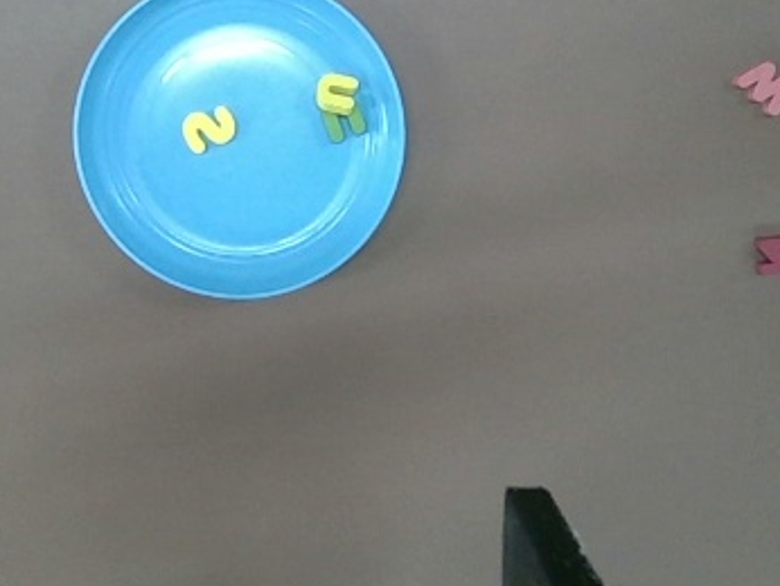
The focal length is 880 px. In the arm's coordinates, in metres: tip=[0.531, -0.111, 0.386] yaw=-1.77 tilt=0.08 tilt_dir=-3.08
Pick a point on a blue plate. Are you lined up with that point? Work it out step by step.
Blue plate: pixel (255, 217)
Going straight down, the gripper lands at: (275, 176)
Gap right in the picture: about -0.013 m
Gap up in the picture: about -0.025 m
Picture right, in the arm's axes = (cos(yaw), sin(yaw)) = (cos(-1.77), sin(-1.77)) = (-0.198, -0.980)
Picture up, in the arm's axes = (-sin(yaw), cos(yaw)) = (0.980, -0.198)
Move = gap right * picture right + gap up * picture up = -0.013 * (-0.198, -0.980) + (-0.025) * (0.980, -0.198) = (-0.022, 0.018) m
New position = tip + move = (0.531, -0.111) + (-0.022, 0.018) = (0.509, -0.093) m
Distance to move = sqrt((-0.022)^2 + 0.018^2) = 0.028 m
Lined up (within 0.02 m)? 0.028 >= 0.02, so no
